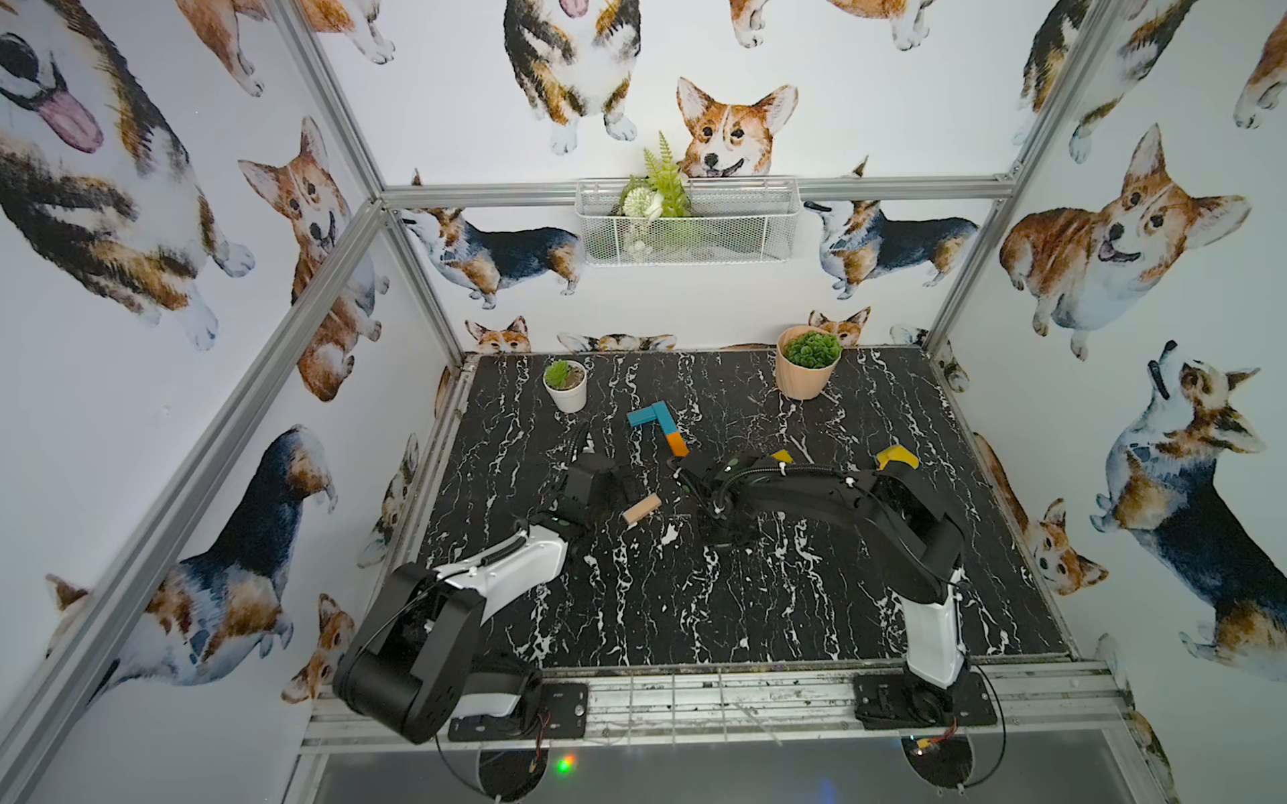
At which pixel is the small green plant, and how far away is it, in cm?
(557, 376), 106.0 cm
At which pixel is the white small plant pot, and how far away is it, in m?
(566, 381), 1.069 m
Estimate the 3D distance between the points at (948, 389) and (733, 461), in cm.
79.0
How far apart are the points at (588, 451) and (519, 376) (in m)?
0.47
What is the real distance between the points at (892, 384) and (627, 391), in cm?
62.1
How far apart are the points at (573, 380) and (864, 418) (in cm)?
64.8
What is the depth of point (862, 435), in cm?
108.3
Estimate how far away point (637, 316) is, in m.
1.21
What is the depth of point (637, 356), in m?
1.25
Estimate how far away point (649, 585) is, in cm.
88.1
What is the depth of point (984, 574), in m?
0.88
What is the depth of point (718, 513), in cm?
69.7
